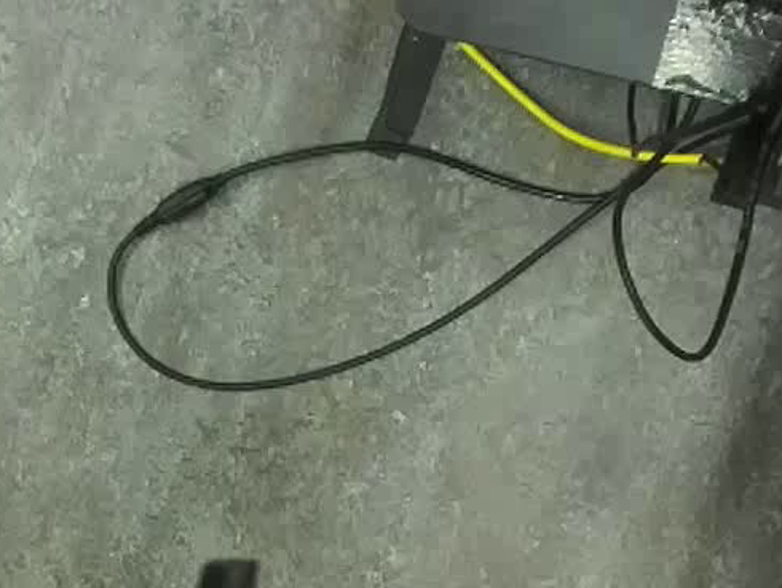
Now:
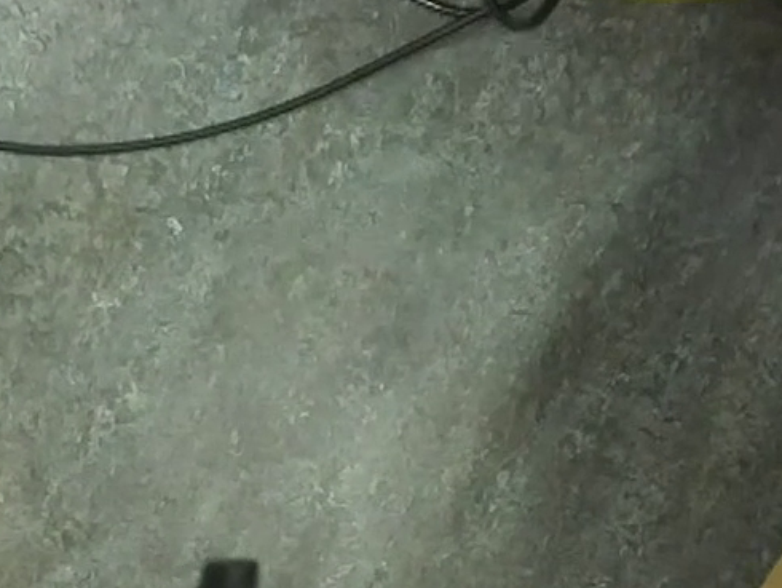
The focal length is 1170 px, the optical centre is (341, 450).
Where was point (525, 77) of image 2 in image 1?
[662, 235]
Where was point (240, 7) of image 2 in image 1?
[416, 237]
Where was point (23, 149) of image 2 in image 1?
[268, 384]
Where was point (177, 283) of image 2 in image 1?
[411, 461]
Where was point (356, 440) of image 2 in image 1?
[585, 555]
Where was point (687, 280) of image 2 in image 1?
out of view
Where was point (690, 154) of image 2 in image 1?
out of view
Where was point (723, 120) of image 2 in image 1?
out of view
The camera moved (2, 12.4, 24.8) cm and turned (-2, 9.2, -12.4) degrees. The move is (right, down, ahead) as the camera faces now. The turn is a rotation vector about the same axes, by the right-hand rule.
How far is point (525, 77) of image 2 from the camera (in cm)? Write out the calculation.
In image 1: (662, 235)
Lens distortion: small
With the camera's turn undone = (662, 235) rotated by (2, -9.2, 12.4) degrees = (511, 253)
Disparity in y = 253 - 77 = 176 px
Pixels from centre = 253 - 450 = -197 px
Depth = (focal length · move down - pixels from centre · move ahead) / disparity = (1170 · 12.4 - (-197) · 24.8) / 176 = (14508 - (-4885.6)) / 176 = 19393.6 / 176 = 110.2 cm
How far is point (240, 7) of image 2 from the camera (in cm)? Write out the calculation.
In image 1: (416, 237)
Lens distortion: small
With the camera's turn undone = (416, 237) rotated by (2, -9.2, 12.4) degrees = (278, 196)
Disparity in y = 196 - 7 = 189 px
Pixels from centre = 196 - 450 = -254 px
Depth = (focal length · move down - pixels from centre · move ahead) / disparity = (1170 · 12.4 - (-254) · 24.8) / 189 = (14508 - (-6299.2)) / 189 = 20807.2 / 189 = 110.1 cm
